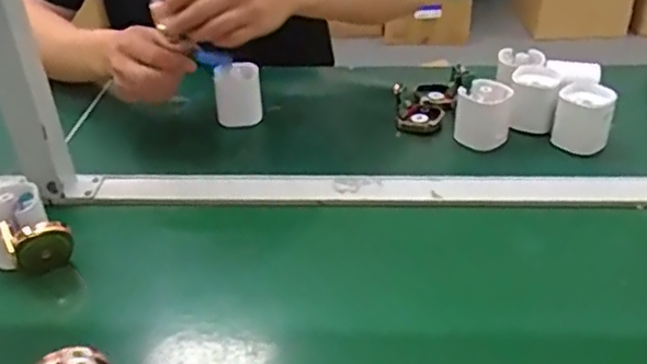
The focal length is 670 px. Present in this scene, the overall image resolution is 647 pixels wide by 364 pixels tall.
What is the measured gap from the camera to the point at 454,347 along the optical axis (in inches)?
20.51

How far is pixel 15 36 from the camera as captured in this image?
67.1 cm

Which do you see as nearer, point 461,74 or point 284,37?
point 461,74

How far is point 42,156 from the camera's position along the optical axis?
70.5cm

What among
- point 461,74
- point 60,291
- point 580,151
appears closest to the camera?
point 60,291

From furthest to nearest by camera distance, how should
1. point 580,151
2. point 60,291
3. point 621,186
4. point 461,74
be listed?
1. point 461,74
2. point 580,151
3. point 621,186
4. point 60,291

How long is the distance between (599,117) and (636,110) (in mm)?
328

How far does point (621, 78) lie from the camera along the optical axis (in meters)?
1.03

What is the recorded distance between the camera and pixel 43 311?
0.60 m

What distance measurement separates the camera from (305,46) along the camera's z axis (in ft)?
3.72

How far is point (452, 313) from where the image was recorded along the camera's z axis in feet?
2.10

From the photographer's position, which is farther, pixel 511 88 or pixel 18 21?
pixel 511 88

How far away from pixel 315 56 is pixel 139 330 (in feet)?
2.26

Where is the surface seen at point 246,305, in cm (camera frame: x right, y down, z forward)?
(-7.2, 11.4, 61.8)

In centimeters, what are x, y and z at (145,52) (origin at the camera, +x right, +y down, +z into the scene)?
(-20.6, -15.0, 77.0)

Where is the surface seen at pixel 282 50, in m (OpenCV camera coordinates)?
(-0.068, -0.216, 1.100)

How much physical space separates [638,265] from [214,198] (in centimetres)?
43.7

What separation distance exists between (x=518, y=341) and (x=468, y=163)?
1.078 feet

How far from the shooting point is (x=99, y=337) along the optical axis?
1.903ft

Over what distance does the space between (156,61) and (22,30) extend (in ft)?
0.45

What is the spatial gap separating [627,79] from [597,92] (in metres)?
0.31

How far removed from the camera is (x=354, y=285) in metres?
0.64
